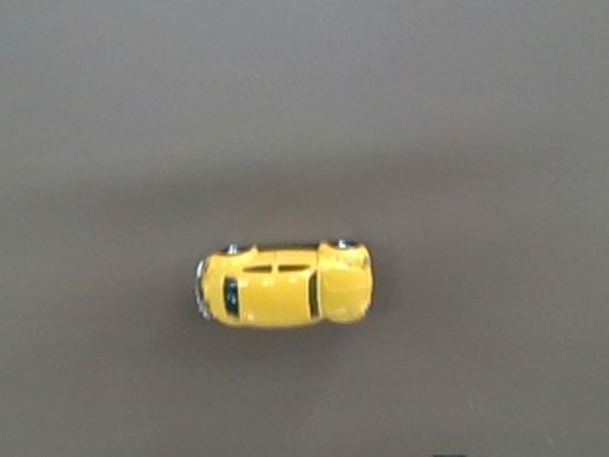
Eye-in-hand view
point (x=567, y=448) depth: 52.9 cm
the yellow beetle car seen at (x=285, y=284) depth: 45.4 cm
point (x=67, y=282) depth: 48.1 cm
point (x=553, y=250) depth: 49.0 cm
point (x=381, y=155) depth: 46.9 cm
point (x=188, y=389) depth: 50.7 cm
